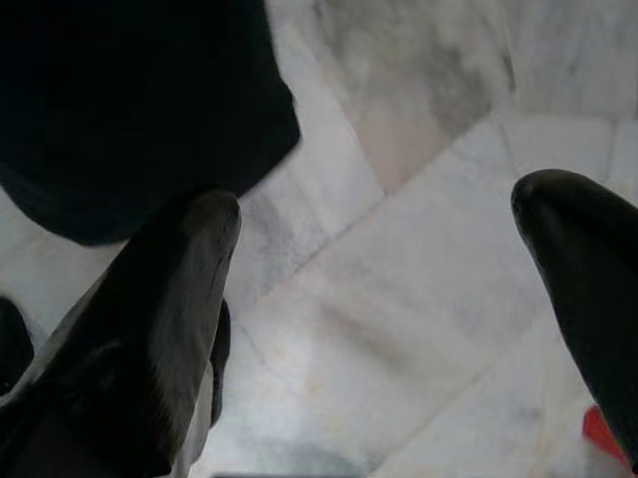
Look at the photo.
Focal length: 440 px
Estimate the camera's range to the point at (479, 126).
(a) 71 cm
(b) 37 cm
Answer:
a
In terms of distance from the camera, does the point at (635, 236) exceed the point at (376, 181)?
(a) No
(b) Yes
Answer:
a
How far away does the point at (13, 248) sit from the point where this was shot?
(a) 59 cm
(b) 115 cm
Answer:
a
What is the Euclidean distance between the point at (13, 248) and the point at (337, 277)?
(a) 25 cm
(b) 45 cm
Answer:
b
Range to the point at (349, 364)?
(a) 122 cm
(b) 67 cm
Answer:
b
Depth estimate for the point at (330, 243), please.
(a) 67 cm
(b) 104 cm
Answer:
a
